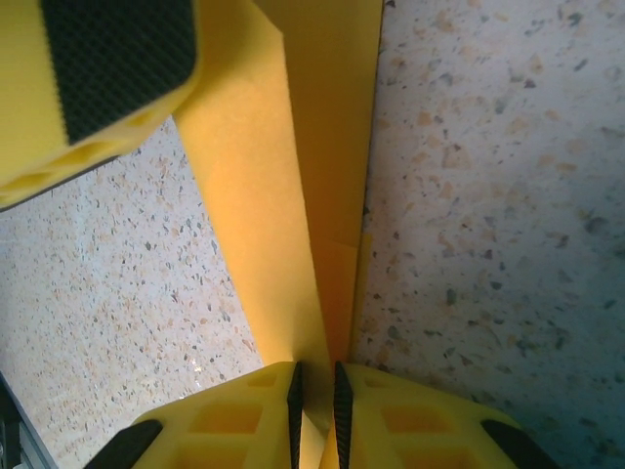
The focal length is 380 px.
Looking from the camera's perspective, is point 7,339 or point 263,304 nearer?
point 263,304

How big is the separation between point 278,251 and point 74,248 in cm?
16.5

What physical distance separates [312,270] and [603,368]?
0.171 ft

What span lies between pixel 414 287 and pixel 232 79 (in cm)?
5.4

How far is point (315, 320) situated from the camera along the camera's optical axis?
8.3 centimetres

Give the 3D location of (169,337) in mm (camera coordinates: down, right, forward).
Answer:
(38, -55, 146)

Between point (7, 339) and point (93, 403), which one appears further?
point (7, 339)

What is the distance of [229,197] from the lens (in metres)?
0.08

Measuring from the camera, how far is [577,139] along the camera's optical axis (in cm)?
6.0

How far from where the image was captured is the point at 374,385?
76 mm

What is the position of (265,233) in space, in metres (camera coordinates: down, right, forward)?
(-0.001, -0.010, 0.081)

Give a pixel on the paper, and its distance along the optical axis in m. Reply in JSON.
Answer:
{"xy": [293, 176], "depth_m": 0.072}

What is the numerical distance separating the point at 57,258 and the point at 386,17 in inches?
8.64

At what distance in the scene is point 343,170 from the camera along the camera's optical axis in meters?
0.08

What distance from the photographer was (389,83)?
0.08m

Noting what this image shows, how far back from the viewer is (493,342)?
0.07 metres

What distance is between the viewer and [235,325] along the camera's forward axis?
119mm

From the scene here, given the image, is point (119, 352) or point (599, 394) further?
point (119, 352)
